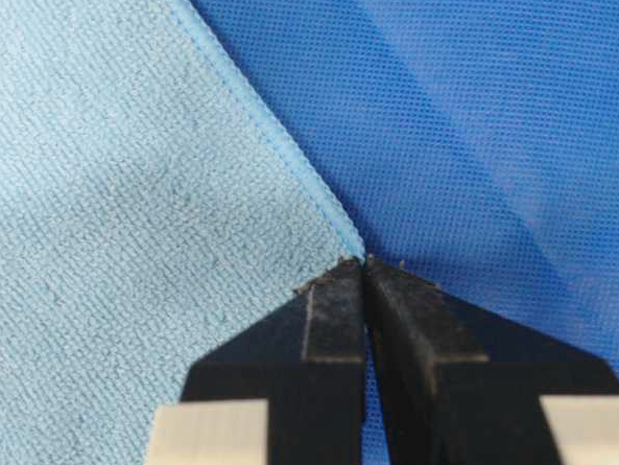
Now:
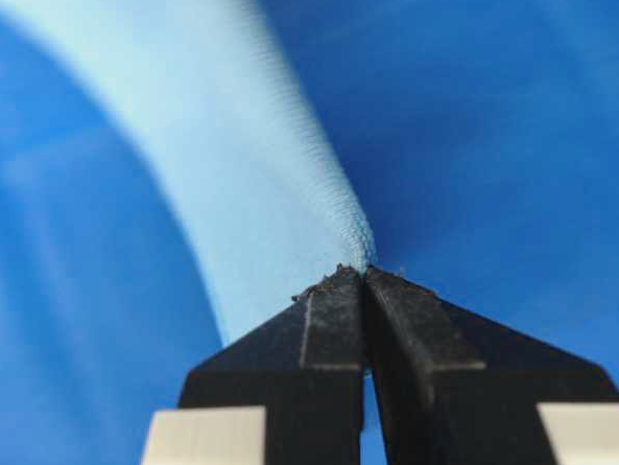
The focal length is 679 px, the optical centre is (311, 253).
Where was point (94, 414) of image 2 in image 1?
out of view
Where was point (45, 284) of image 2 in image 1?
out of view
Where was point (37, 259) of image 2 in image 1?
out of view
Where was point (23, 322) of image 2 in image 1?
out of view
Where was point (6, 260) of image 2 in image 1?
out of view
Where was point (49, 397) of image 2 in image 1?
out of view
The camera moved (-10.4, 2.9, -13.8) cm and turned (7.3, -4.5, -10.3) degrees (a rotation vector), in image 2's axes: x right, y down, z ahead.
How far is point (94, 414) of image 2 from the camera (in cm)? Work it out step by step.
Match in image 1: out of view, so can't triangulate
Depth ≈ 25.9 cm
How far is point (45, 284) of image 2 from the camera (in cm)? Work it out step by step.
Match in image 1: out of view, so can't triangulate
Depth ≈ 26.9 cm
